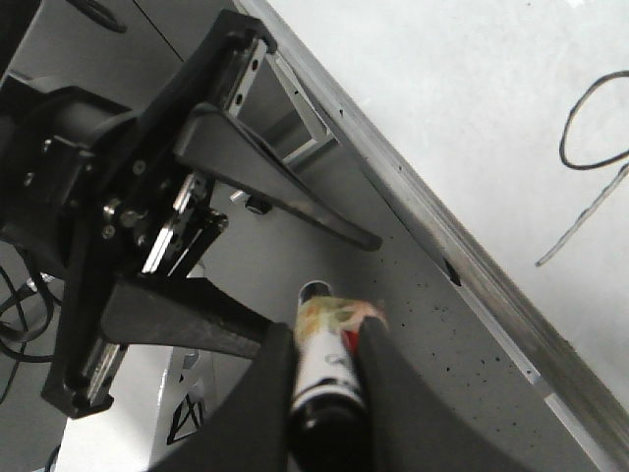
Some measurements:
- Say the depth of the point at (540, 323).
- 22.6cm
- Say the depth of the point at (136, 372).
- 45.2cm
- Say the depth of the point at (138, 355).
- 45.3cm
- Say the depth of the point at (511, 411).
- 100.6cm
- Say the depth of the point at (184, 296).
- 16.0cm
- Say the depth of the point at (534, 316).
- 22.8cm
